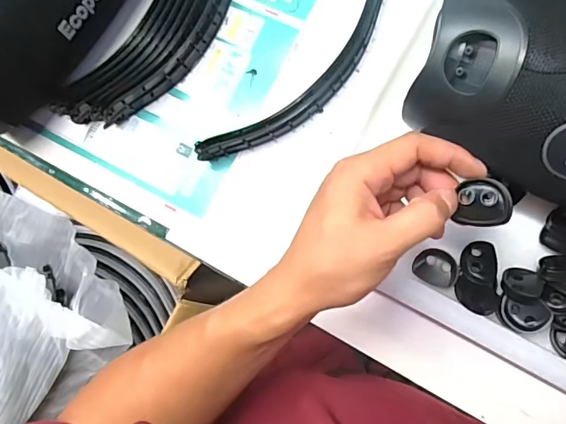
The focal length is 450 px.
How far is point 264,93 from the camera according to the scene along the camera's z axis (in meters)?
0.44

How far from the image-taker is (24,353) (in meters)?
0.56

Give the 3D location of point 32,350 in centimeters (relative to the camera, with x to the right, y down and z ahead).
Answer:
(-29.4, 16.5, 56.2)

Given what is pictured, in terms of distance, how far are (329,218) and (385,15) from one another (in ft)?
0.84

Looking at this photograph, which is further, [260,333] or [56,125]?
[56,125]

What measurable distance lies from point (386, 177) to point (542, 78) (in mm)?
106

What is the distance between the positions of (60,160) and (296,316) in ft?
1.10

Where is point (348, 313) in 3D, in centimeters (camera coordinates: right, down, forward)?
(5.9, 8.9, 38.8)

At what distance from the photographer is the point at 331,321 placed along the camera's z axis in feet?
1.28

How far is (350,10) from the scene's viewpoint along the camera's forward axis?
425 mm

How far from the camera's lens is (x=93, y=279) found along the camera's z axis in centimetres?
55.1

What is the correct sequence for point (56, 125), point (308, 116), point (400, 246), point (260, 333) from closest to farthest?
point (400, 246) → point (260, 333) → point (308, 116) → point (56, 125)

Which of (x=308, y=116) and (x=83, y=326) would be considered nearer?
(x=308, y=116)

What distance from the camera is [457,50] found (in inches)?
10.90

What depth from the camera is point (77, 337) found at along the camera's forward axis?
55.1cm

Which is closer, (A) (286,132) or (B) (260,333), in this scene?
(B) (260,333)

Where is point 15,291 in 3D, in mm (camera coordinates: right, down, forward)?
(-319, 96, 574)

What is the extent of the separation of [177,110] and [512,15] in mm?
318

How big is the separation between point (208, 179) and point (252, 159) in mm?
47

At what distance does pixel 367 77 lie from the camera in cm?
41.6

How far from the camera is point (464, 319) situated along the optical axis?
1.095ft

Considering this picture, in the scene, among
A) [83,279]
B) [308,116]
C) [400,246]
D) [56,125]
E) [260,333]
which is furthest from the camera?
[83,279]

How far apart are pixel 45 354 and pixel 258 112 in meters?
0.39
